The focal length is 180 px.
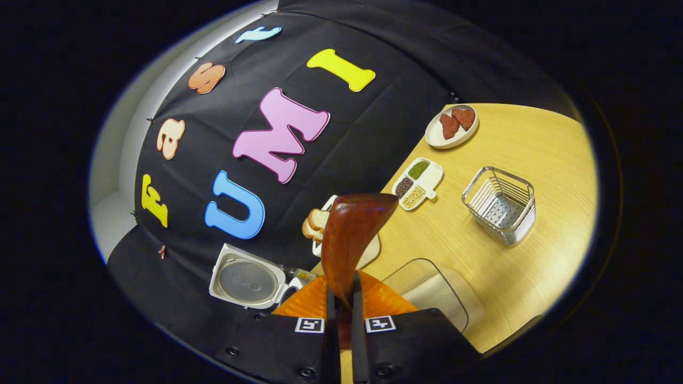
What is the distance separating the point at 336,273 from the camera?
90 millimetres

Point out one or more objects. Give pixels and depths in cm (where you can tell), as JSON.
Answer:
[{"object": "wooden spoon", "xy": [349, 239], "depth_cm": 8.2}, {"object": "white toaster", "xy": [367, 254]}, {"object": "wire chopstick holder", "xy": [499, 205]}, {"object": "tabletop", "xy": [533, 160]}]

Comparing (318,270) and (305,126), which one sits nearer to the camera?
(305,126)

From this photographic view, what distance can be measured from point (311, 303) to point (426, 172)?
1.557 feet

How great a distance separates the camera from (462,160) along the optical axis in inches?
14.14

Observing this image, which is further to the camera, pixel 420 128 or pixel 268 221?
pixel 268 221

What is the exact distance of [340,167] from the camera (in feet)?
2.210

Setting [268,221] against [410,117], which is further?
[268,221]

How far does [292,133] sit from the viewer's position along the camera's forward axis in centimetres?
60.5

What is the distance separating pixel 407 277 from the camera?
1.044 feet

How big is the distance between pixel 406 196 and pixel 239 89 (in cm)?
82.8

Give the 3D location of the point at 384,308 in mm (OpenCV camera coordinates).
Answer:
(25, 75, 77)

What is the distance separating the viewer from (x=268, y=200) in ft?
2.287

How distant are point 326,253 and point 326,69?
0.750 meters

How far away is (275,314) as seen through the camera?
6.4cm

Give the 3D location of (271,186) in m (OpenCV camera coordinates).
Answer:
(-0.299, -0.042, 0.677)

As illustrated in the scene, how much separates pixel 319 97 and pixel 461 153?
0.547 metres

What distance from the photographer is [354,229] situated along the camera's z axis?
0.080 metres
